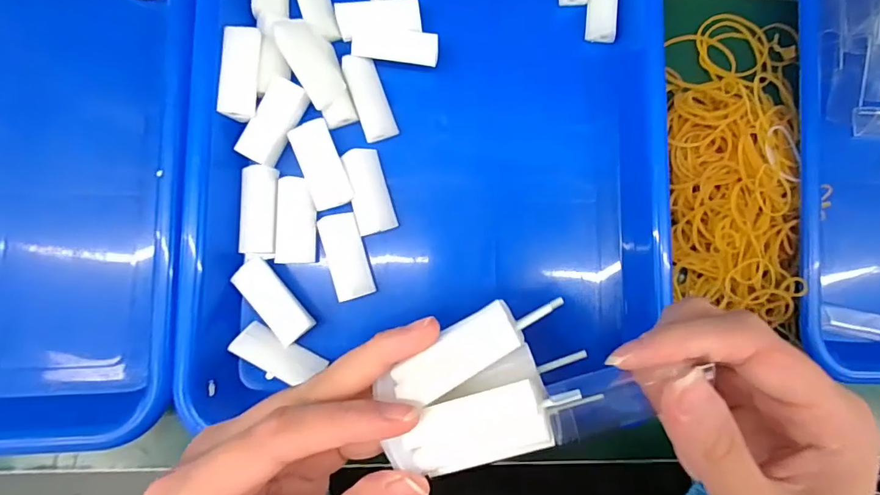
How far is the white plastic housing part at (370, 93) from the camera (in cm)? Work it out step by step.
Edges: (351, 54), (383, 140)
Actual size ≈ 5.1 cm
Size in the image = √((383 − 351)² + (140 − 54)²) = 92 px
Focal length ≈ 460 px
Depth = focal length × actual size / size in the image = 460 × 5.1 / 92 = 25.5 cm
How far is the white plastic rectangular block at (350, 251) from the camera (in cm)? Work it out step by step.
Edges: (334, 214), (358, 298)
Actual size ≈ 4.7 cm
Size in the image = √((358 − 334)² + (298 − 214)²) = 87 px
Depth = focal length × actual size / size in the image = 460 × 4.7 / 87 = 24.9 cm
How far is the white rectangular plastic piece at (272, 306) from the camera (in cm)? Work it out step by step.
Edges: (243, 263), (302, 336)
Actual size ≈ 4.9 cm
Size in the image = √((302 − 243)² + (336 − 263)²) = 94 px
Depth = focal length × actual size / size in the image = 460 × 4.9 / 94 = 24.0 cm
